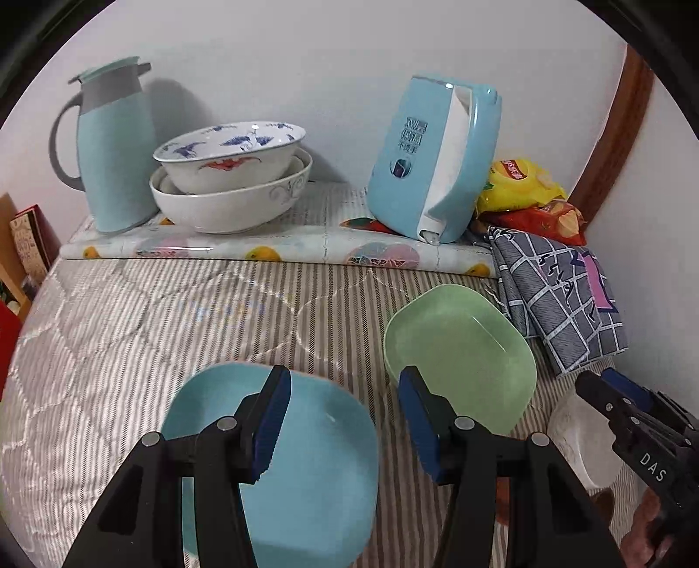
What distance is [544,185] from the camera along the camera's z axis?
0.301m

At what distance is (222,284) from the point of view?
24.7 centimetres

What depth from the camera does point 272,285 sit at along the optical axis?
256 mm

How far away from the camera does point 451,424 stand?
7.6 cm

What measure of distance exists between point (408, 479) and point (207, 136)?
1.473 feet

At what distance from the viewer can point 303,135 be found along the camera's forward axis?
24.8cm

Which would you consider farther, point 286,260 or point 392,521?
point 286,260

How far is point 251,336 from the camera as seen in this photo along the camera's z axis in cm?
22.0

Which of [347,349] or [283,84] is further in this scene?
[283,84]

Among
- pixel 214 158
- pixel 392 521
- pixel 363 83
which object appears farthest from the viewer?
pixel 363 83

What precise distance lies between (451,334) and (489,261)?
114mm

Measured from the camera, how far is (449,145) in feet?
0.709

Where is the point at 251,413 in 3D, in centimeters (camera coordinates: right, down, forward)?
(-3.2, 3.7, 8.2)

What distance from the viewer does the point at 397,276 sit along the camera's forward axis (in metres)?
0.288

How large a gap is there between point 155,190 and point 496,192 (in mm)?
431

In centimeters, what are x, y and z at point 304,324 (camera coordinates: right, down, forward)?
(-3.6, 1.9, 23.6)

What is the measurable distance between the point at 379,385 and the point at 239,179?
22.2cm

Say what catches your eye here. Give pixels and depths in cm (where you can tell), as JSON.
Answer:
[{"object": "square blue plate", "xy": [315, 463], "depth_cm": 16.0}, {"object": "blue kettle", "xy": [437, 157], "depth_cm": 23.5}, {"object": "square green plate", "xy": [459, 363], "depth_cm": 23.5}, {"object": "light blue thermos jug", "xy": [109, 149]}]
